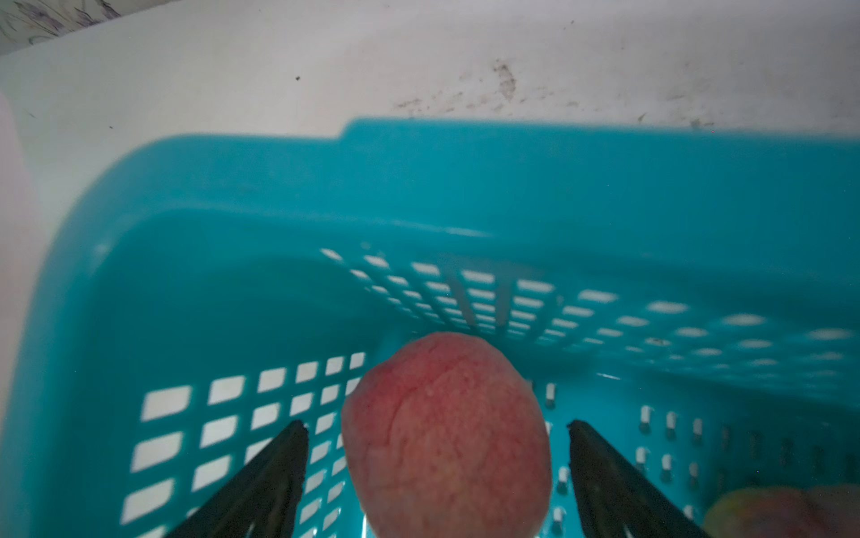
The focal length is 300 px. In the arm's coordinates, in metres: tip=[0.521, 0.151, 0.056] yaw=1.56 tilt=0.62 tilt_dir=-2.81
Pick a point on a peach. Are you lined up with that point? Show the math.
Peach: at (446, 442)
Where the gripper would land if lowered straight down: (435, 439)
Error right in the image ≈ 0.007 m
Error up in the image ≈ 0.007 m
Image right, in the arm's axes = (cos(yaw), sin(yaw)) = (cos(1.56), sin(1.56)) = (0.011, 1.000)
Image up, in the arm's axes = (-sin(yaw), cos(yaw)) = (-1.000, 0.011)
Move = error right × image right + error up × image up = 0.007 × (0.011, 1.000) + 0.007 × (-1.000, 0.011) = (-0.007, 0.007) m
Target = tip + move = (0.521, 0.151) + (-0.007, 0.007) = (0.514, 0.158) m
Length of the move = √((-0.007)² + 0.007²) = 0.010 m
Lined up (within 0.02 m)? 0.010 < 0.02, so yes
